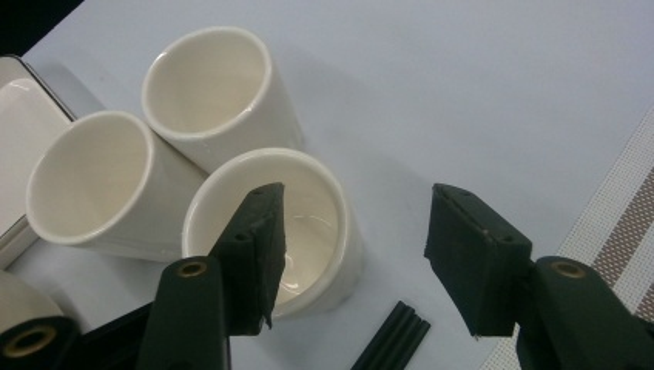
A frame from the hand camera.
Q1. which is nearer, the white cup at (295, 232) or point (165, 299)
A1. point (165, 299)

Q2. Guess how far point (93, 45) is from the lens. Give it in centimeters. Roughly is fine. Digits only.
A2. 28

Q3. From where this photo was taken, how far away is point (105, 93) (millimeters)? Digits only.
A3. 255

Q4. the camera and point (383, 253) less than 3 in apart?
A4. No

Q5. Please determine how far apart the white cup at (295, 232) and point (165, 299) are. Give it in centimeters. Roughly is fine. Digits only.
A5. 13

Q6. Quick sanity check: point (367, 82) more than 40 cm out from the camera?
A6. No

